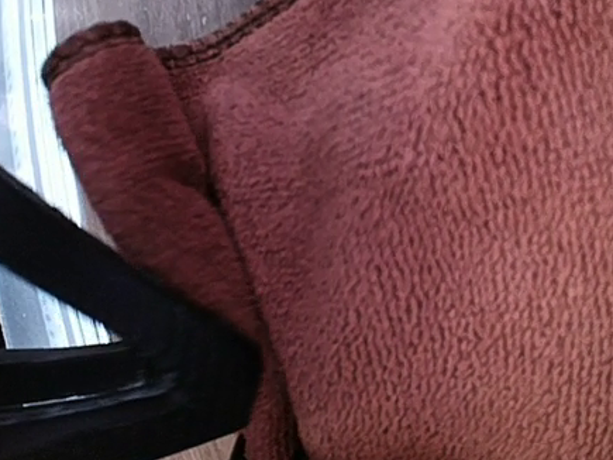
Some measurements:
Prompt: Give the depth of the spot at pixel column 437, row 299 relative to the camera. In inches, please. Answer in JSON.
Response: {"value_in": 2.6}

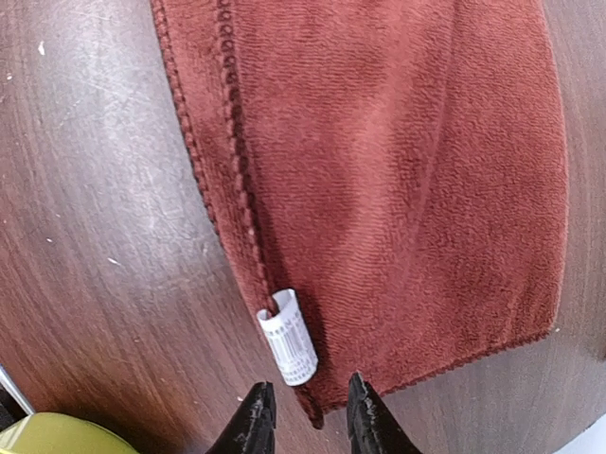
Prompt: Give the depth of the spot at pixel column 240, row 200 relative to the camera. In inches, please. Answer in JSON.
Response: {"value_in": 3.9}

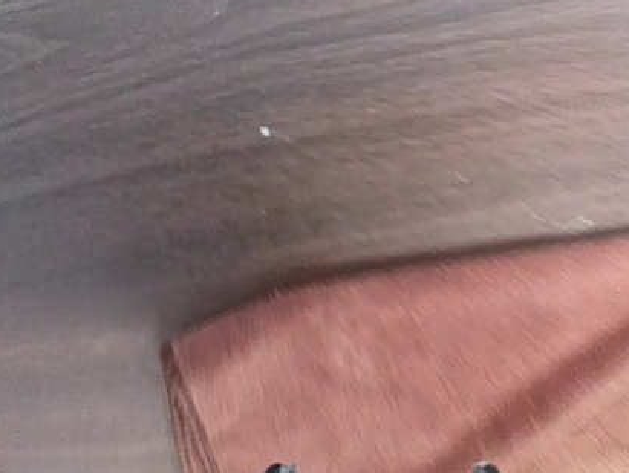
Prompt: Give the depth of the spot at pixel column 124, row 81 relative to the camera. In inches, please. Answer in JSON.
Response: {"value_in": 6.9}

